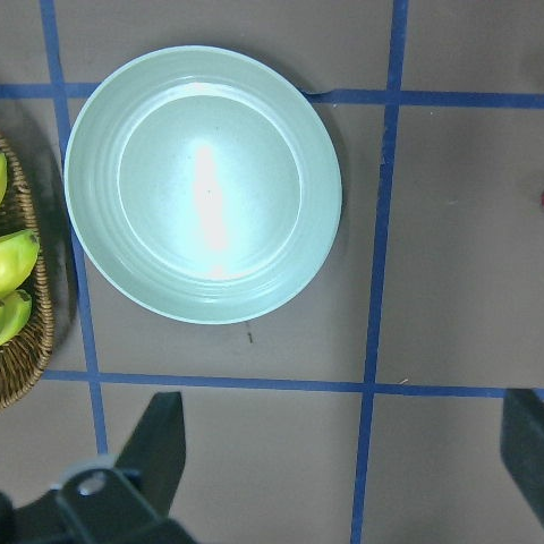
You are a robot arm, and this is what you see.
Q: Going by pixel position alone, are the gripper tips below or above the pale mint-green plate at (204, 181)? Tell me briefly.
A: In the photo, the gripper tips are below the pale mint-green plate at (204, 181).
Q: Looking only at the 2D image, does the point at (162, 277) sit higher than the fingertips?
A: Yes.
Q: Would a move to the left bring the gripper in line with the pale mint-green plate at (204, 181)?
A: Yes.
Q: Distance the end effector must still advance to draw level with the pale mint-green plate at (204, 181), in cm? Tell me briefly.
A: About 24.5 cm.
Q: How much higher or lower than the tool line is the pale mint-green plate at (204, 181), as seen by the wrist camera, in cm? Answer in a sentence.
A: Nudge it 5.4 cm up.
